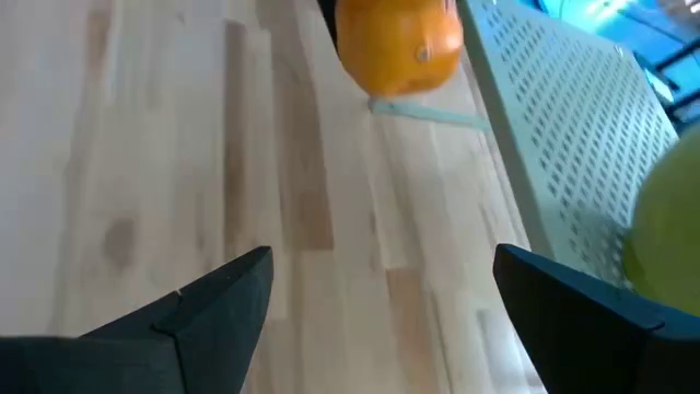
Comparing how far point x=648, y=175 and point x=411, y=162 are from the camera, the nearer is point x=648, y=175.
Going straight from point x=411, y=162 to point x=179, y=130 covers 8.7 inches.
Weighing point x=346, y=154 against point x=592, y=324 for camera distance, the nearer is point x=592, y=324.
